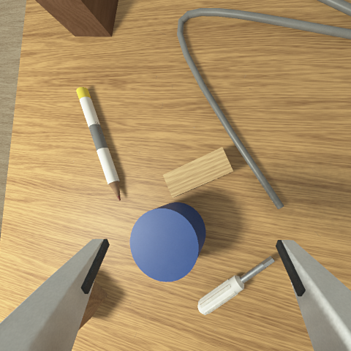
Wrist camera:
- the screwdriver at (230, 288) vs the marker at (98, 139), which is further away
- The marker is further.
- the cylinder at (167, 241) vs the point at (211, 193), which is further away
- The point at (211, 193) is further.
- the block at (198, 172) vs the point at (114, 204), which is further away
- The point at (114, 204) is further.
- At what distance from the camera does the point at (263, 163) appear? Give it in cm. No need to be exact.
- Roughly 16cm from the viewpoint.
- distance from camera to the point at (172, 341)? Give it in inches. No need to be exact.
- Somewhere near 7in.
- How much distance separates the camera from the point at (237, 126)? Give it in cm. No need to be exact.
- Estimated at 17cm.
